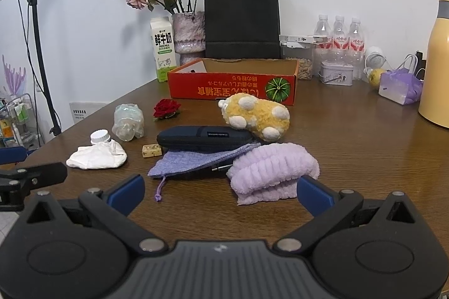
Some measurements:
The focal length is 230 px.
Q1. Looking at the picture, what's the actual width of the lilac towel near (273, 173) (cm)?
A1. 6.5 centimeters, roughly.

Q2. Do you think the red box near (234, 86) or the table near (363, 146) is closer to the camera?
A2. Pretty sure it's the table.

Q3. Distance of the lilac towel near (273, 173) from the lens (cm)?
A3. The camera is 23.5 centimeters from the lilac towel near (273, 173).

Q4. What would the lilac towel near (273, 173) measure tip to tip (cm)?
A4. I'd say 10.1 centimeters.

